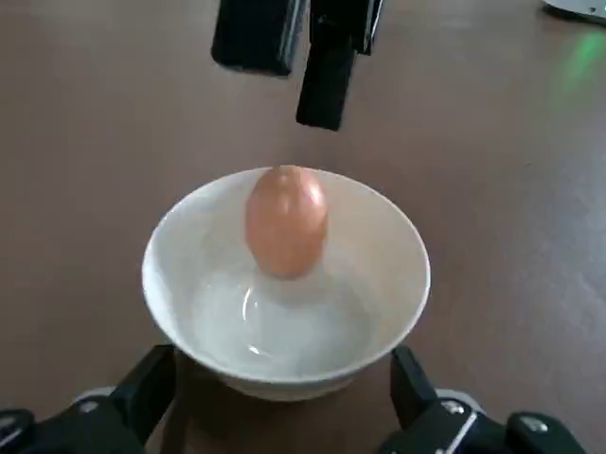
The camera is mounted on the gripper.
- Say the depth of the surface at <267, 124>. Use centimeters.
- approx. 32 centimeters
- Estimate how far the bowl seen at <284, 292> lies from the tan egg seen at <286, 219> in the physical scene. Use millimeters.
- approx. 41 millimeters
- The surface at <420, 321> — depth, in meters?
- approx. 0.19 meters
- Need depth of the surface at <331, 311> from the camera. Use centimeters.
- approx. 19 centimeters
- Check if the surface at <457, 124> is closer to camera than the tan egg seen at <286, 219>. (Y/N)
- N
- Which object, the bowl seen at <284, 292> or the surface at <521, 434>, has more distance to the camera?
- the bowl seen at <284, 292>
